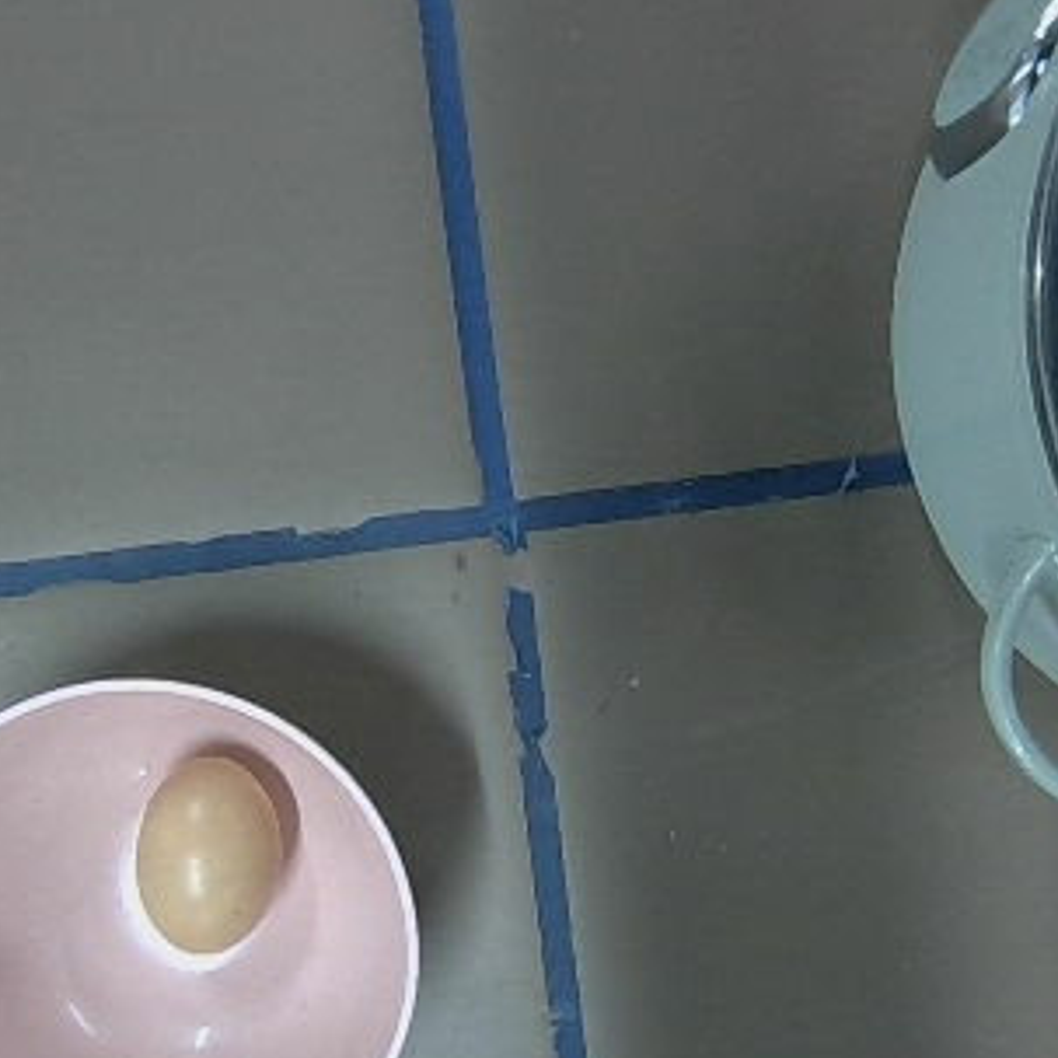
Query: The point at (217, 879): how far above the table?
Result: about 0.039 metres
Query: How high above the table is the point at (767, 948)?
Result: about 0.000 metres
